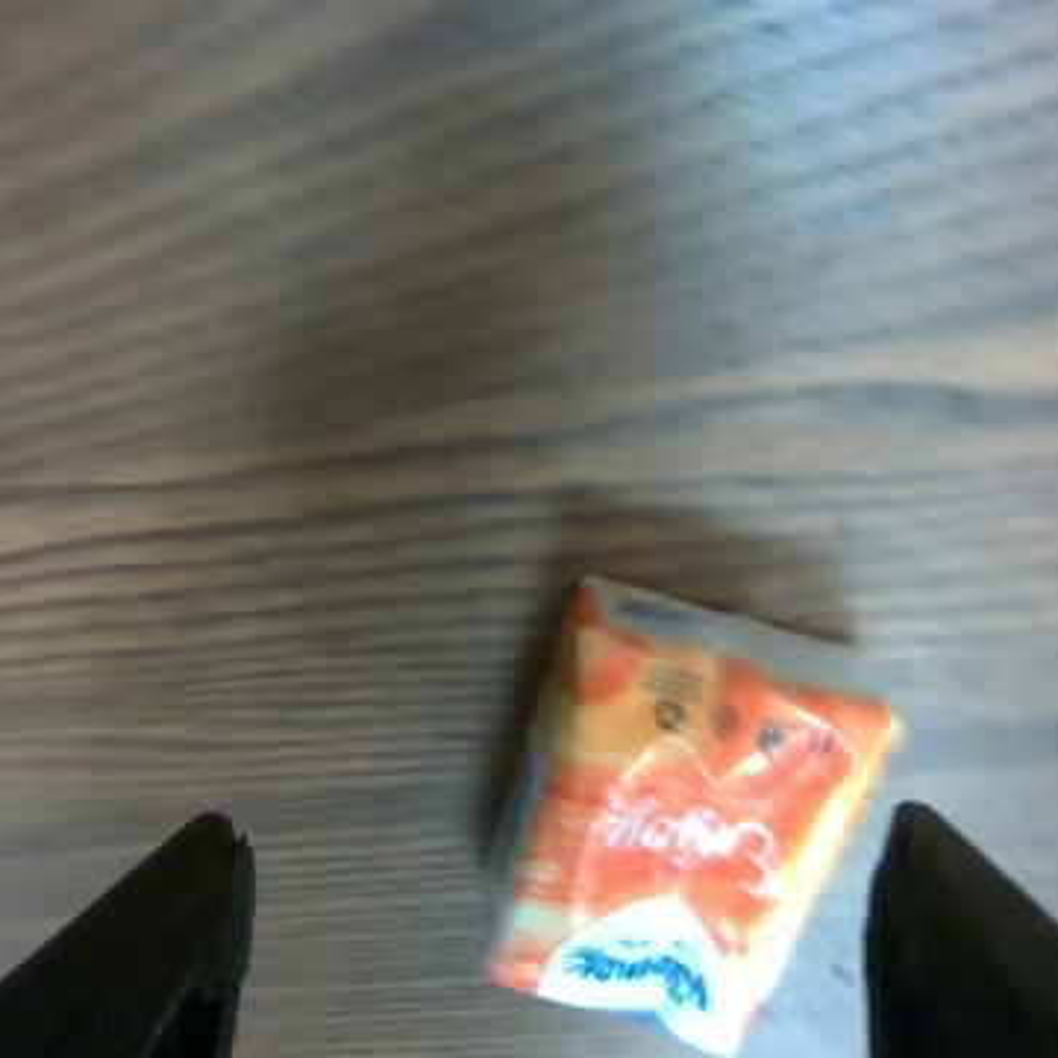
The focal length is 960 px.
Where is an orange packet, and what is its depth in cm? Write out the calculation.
Position in the image: (712, 739)
Edges: (528, 769), (830, 868)
Size in the image = sqrt((830 - 528)**2 + (868 - 769)**2) = 318 px
Physical size ~ 5.2 cm
Depth = focal length * physical size / size in the image = 960 * 5.2 / 318 = 15.7 cm
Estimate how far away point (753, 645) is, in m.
0.161
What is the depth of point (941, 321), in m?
0.151
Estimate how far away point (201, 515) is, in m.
0.173
